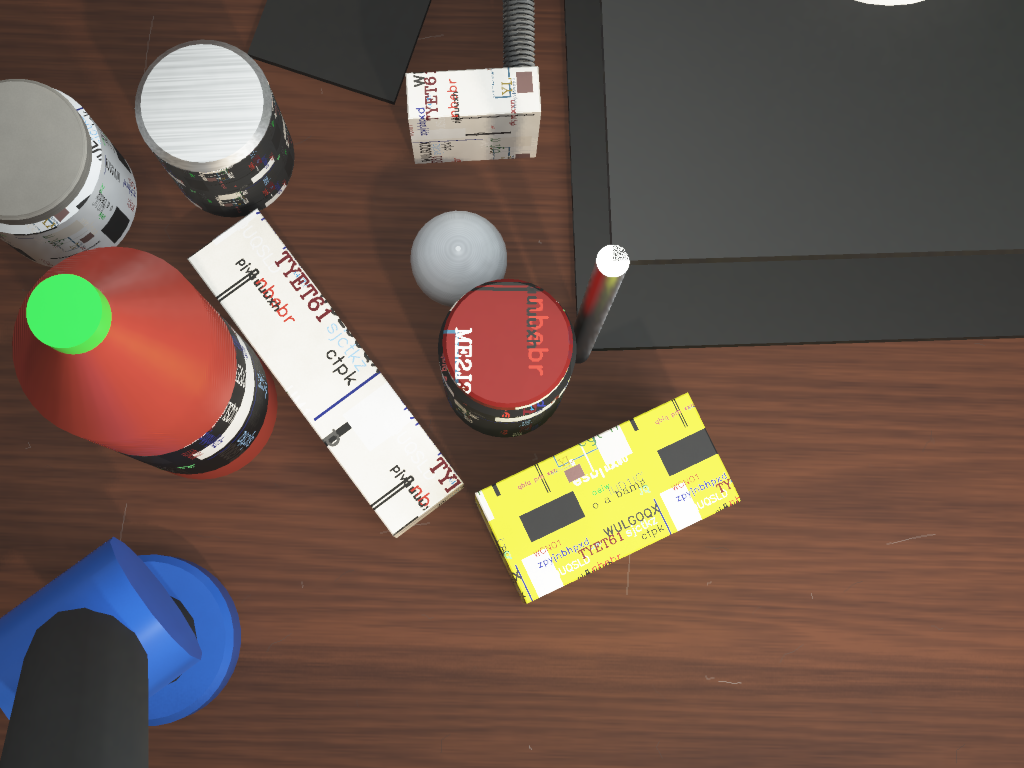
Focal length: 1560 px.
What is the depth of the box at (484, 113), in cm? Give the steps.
Physical span ≈ 7.3 cm
Edge pixels: (408, 118), (540, 111)
Span in pixels = sqrt((540 - 408)^2 + (118 - 111)^2) = 132 px
Distance = focal length * physical span / span in pixels = 1560 * 7.3 / 132 = 86.3 cm
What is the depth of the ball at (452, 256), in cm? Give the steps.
Physical span ≈ 5.5 cm
Edge pixels: (415, 277), (498, 231)
Span in pixels = sqrt((498 - 415)^2 + (277 - 231)^2) = 95 px
Distance = focal length * physical span / span in pixels = 1560 * 5.5 / 95 = 90.3 cm
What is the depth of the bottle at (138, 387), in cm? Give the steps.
Physical span ≈ 8.7 cm
Edge pixels: (113, 450), (183, 276)
Span in pixels = sqrt((183 - 113)^2 + (450 - 276)^2) = 188 px
Distance = focal length * physical span / span in pixels = 1560 * 8.7 / 188 = 72.2 cm
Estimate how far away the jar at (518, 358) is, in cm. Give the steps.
Physical span ≈ 7.0 cm
Edge pixels: (439, 358), (575, 358)
Span in pixels = 575 - 439 = 136 px
Distance = focal length * physical span / span in pixels = 1560 * 7.0 / 136 = 80.3 cm
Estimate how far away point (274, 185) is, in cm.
91.7
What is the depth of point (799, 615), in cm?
91.7
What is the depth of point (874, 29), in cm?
69.9
